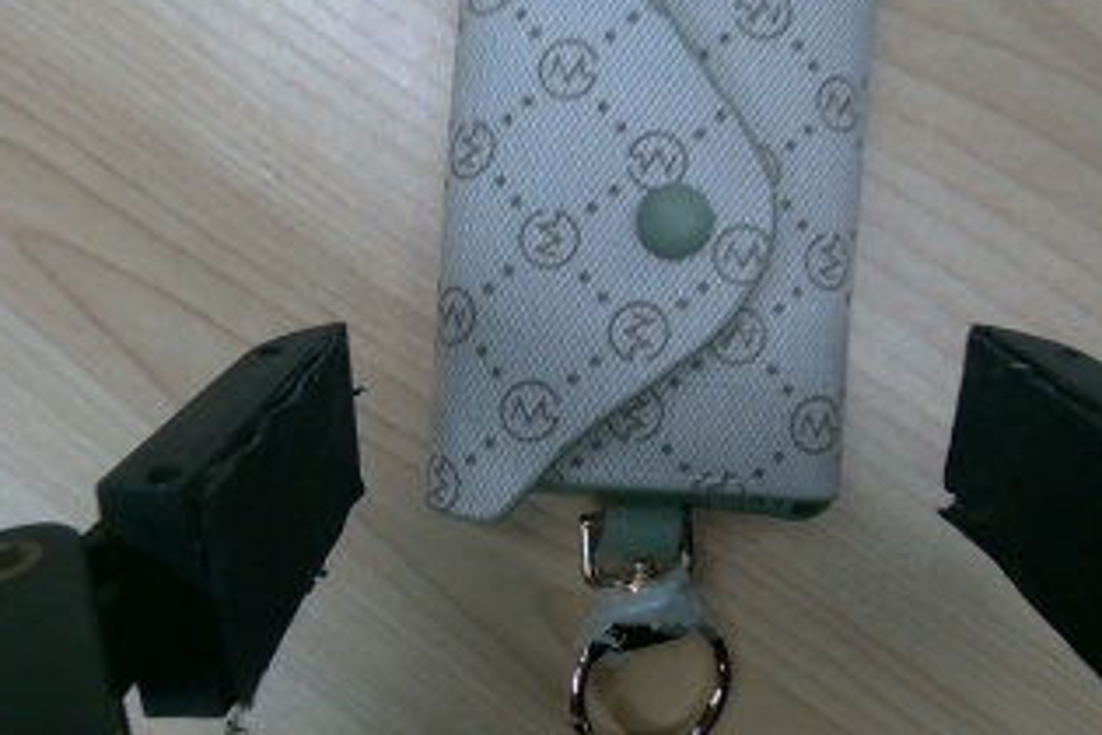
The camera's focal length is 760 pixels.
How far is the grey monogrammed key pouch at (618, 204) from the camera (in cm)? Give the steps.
Real span ≈ 6.0 cm
Edges: (450, 192), (855, 221)
Apparent span = √((855 - 450)² + (221 - 192)²) = 406 px
Depth = focal length × real span / apparent span = 760 × 6.0 / 406 = 11.2 cm
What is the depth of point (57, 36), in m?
0.13
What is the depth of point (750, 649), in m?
0.13
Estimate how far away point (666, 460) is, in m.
0.11
